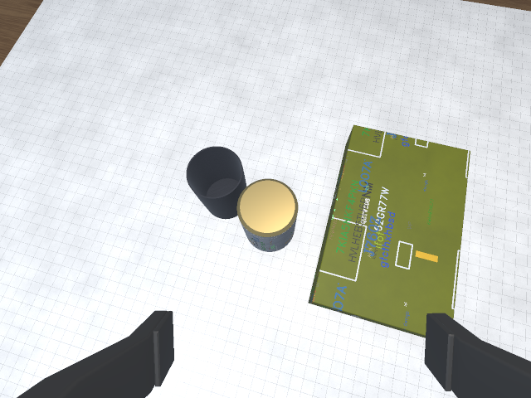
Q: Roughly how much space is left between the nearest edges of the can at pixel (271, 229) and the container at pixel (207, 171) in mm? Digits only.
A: 10
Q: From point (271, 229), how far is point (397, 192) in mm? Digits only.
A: 185
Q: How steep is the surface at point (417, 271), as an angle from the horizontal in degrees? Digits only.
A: 0
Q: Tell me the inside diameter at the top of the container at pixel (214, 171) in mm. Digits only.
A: 69
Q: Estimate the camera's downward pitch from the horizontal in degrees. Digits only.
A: 71
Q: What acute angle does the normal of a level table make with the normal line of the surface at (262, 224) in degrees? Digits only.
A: 0
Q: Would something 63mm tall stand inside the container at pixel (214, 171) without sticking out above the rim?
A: Yes.
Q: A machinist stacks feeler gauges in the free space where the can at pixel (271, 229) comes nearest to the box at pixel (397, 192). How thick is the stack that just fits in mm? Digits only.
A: 44
